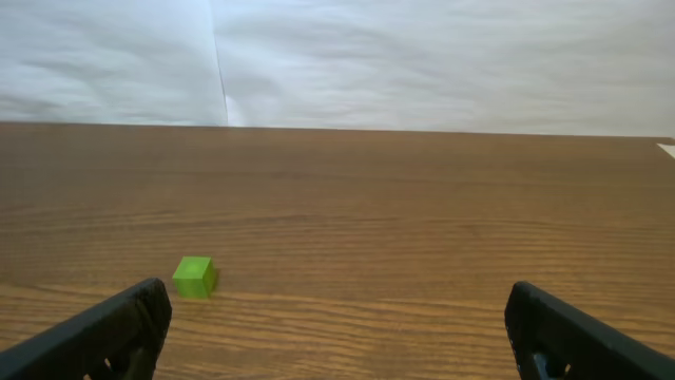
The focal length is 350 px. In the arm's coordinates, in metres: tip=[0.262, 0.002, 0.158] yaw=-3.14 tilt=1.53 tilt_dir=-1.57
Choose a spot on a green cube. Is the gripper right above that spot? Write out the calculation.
Green cube: pixel (195, 272)
Where the gripper would land: below the picture
Offset right in the picture ≈ -0.125 m
Offset up in the picture ≈ 0.149 m
Picture right, in the arm's axes = (cos(yaw), sin(yaw)) = (cos(-3.14), sin(-3.14)) = (-1.000, -0.002)
Picture up, in the arm's axes = (-sin(yaw), cos(yaw)) = (0.002, -1.000)
Move = offset right × picture right + offset up × picture up = -0.125 × (-1.000, -0.002) + 0.149 × (0.002, -1.000) = (0.125, -0.149) m
New position = tip + move = (0.262, 0.002) + (0.125, -0.149) = (0.387, -0.147) m
Length of the move = √(0.125² + (-0.149)²) = 0.194 m
Lined up (within 0.02 m)? 0.194 ≥ 0.02, so no
